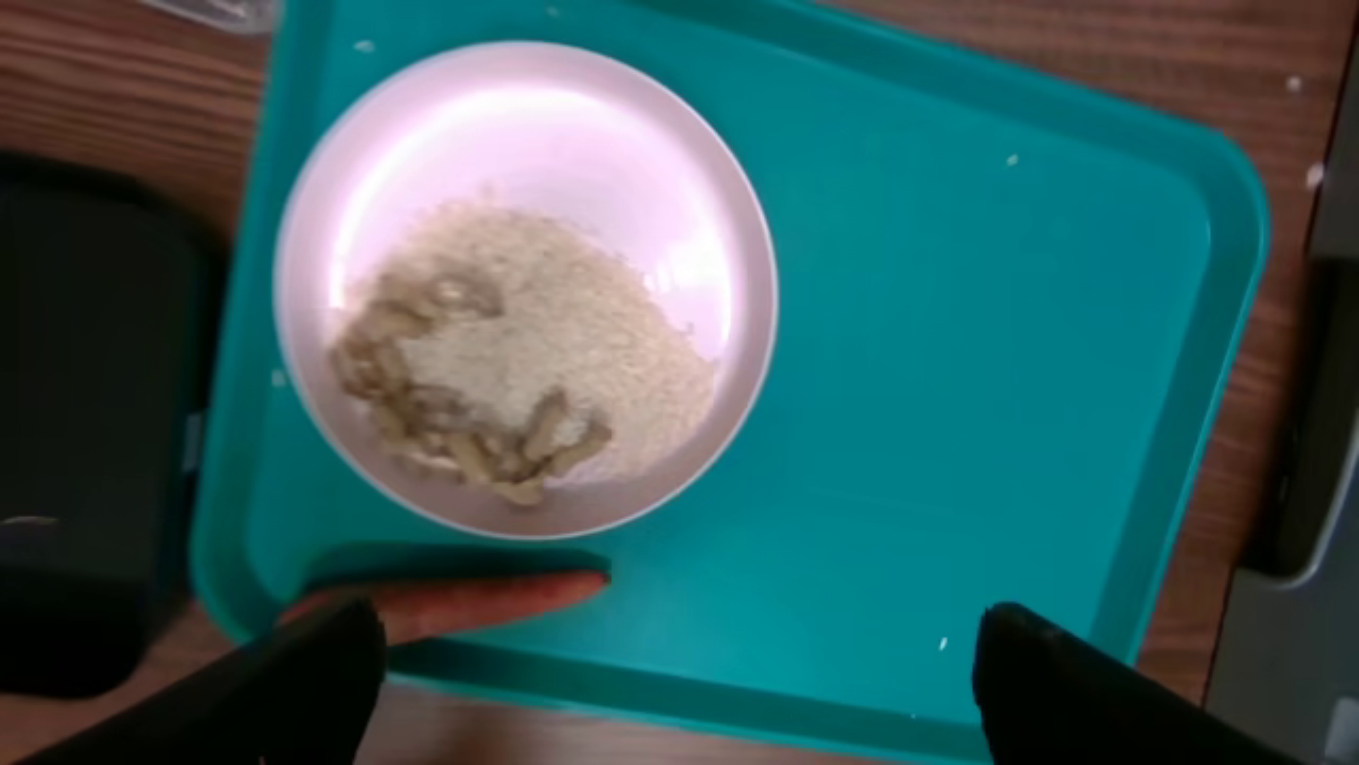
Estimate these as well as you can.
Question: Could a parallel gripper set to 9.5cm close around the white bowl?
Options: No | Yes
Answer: No

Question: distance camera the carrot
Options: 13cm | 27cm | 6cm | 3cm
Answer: 27cm

